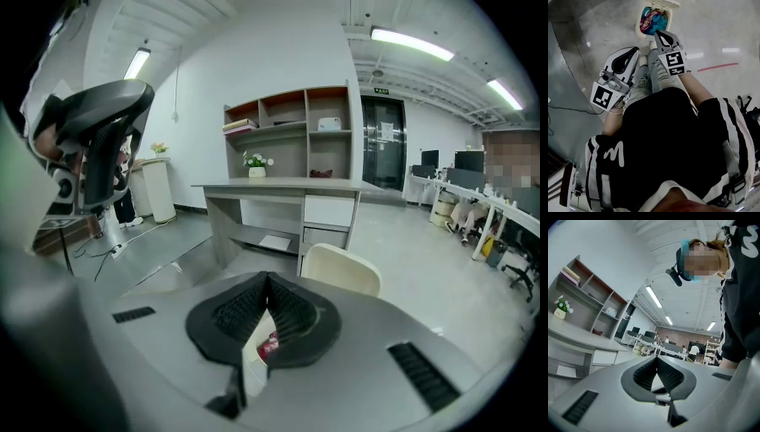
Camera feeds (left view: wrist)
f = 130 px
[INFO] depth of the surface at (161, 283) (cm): 57.5
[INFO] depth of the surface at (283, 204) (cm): 103.5
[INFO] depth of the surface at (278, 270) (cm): 100.9
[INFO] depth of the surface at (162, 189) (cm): 126.0
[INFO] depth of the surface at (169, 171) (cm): 155.4
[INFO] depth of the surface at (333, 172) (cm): 78.8
